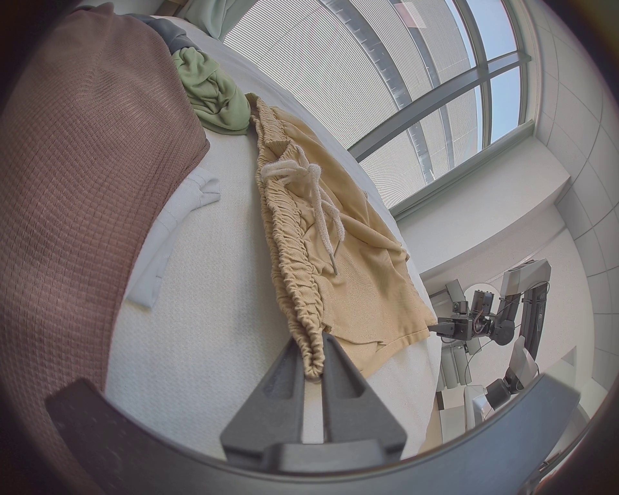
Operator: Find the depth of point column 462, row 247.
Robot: The camera is 1.465 m from point column 462, row 247.
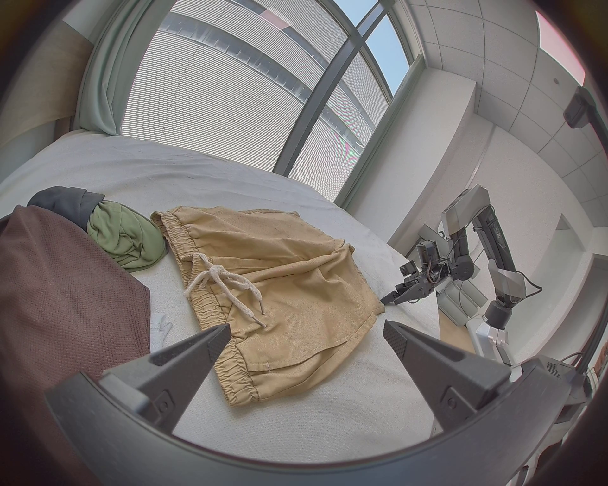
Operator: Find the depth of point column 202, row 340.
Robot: The camera is 0.064 m from point column 202, row 340.
